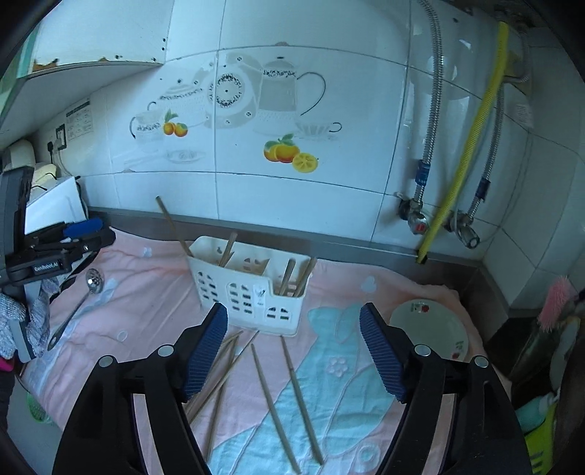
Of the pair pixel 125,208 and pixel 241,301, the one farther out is pixel 125,208.
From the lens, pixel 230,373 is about 12.2in away.
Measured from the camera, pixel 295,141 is 14.1in away.
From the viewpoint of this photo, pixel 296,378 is 12.4in away.
